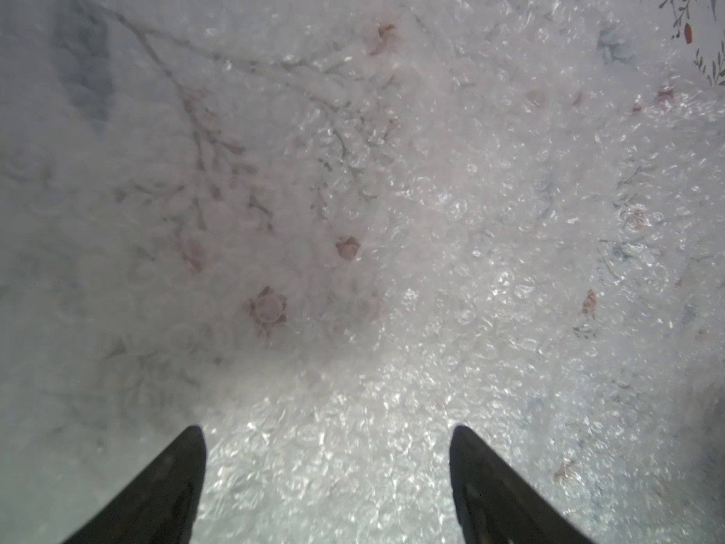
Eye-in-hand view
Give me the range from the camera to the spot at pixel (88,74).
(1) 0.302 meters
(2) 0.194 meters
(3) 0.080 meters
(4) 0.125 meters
(3) 0.080 meters
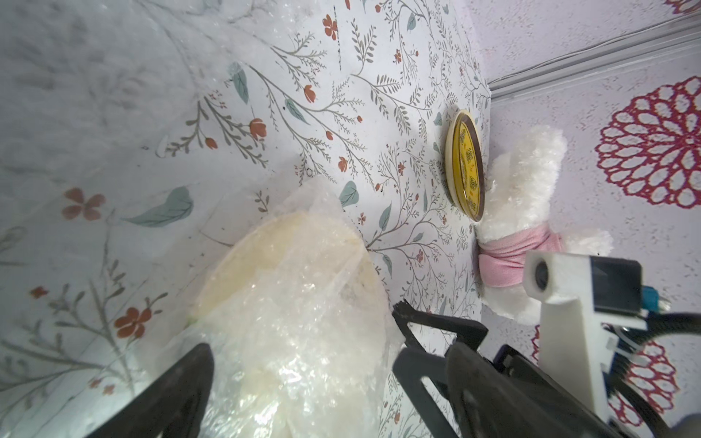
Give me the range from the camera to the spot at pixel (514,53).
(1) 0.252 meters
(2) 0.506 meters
(2) 0.506 meters
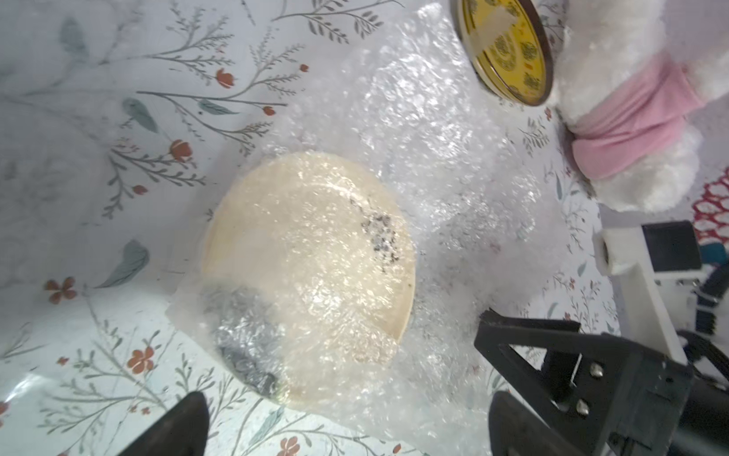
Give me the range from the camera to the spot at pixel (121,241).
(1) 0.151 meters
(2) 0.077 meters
(1) 0.151 meters
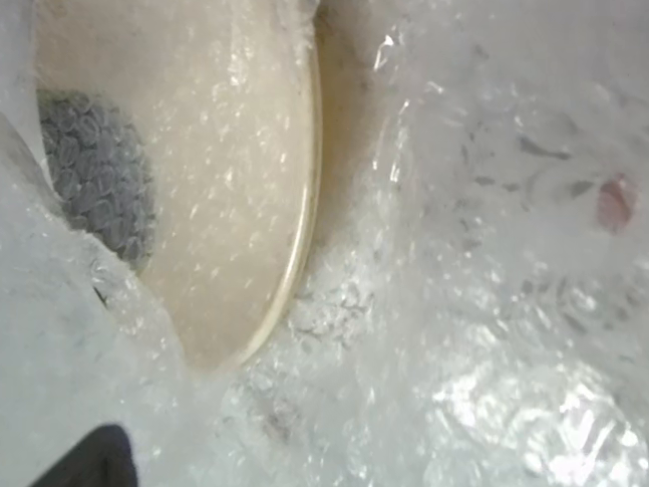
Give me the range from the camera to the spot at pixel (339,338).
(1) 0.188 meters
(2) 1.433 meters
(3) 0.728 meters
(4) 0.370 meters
(1) 0.188 meters
